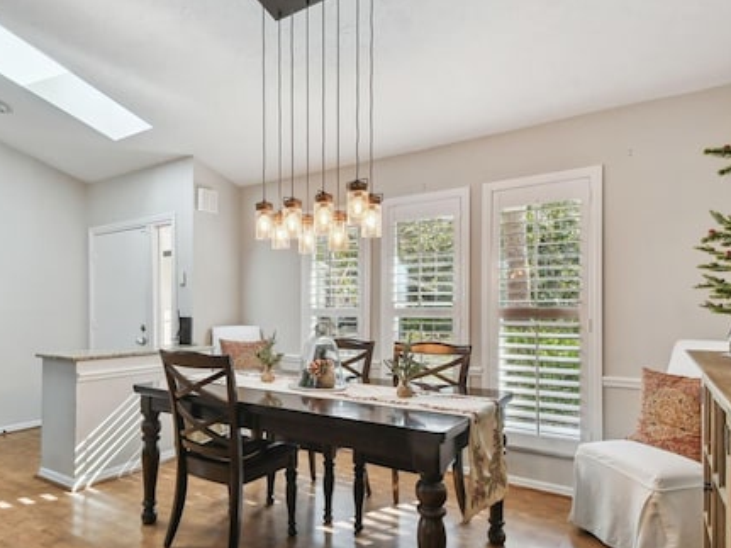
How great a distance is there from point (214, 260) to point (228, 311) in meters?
0.53

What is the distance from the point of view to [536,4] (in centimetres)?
264

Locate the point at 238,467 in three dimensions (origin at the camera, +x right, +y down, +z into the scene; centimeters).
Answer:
(-60, 91, 223)

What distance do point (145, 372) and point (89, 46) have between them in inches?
92.8

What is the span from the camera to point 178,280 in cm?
449

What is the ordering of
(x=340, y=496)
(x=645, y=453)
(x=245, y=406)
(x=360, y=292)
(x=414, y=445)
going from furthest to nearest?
(x=360, y=292), (x=340, y=496), (x=645, y=453), (x=245, y=406), (x=414, y=445)

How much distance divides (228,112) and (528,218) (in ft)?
7.79

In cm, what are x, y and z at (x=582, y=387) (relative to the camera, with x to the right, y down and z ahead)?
(142, 77, 348)

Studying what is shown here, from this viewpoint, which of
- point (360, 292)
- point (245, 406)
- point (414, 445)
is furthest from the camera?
point (360, 292)

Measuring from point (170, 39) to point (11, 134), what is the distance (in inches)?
103

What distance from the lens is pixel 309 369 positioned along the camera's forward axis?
2.68 m

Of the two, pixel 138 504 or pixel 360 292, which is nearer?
pixel 138 504

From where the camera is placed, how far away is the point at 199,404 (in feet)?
8.20

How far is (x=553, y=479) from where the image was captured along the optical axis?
139 inches

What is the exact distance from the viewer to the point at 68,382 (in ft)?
10.6

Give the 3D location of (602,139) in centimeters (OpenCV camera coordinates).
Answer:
(152, -87, 352)

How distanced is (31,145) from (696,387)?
5.67 metres

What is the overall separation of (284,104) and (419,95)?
3.23 ft

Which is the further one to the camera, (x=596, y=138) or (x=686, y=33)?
(x=596, y=138)

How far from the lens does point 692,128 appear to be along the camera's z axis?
3.29 meters

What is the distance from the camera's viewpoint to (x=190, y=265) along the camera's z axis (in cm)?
442

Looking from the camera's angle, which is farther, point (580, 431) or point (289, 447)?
point (580, 431)

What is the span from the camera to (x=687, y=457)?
8.84ft
